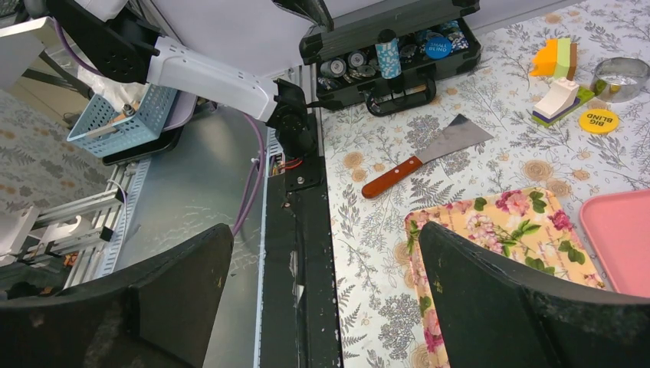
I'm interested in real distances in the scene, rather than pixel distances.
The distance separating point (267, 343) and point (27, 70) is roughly 255.0 cm.
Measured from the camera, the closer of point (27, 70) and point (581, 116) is point (581, 116).
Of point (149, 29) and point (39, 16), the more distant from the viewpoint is point (149, 29).
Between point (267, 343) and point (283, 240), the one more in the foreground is point (267, 343).
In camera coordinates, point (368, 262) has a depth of 50.8 cm.
